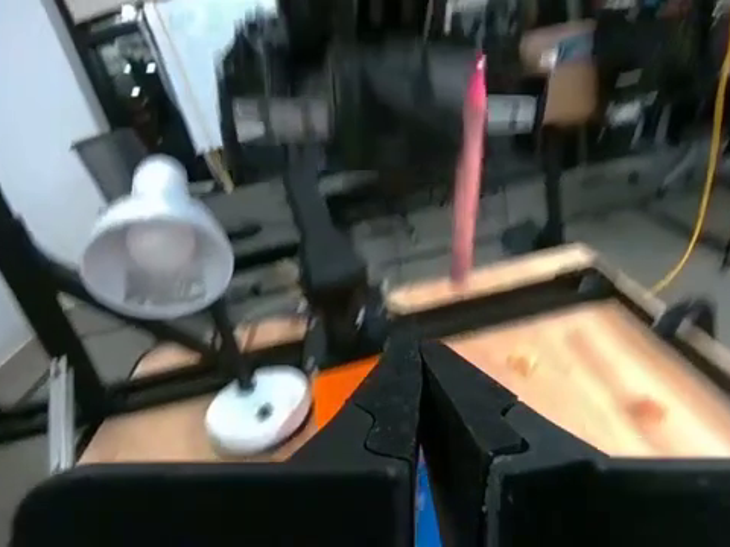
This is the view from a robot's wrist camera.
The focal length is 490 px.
The image puts the spot at column 70, row 233 at a depth of 2.89 m.
The image puts the spot at column 131, row 135 at a depth of 2.83 m.
The image puts the spot at column 604, row 362 at a depth of 0.56 m.
The image puts the spot at column 60, row 163 at a depth of 2.90 m.
The image puts the spot at column 680, row 169 at a depth of 2.97 m.
The image puts the spot at column 172, row 178 at a depth of 0.50 m.
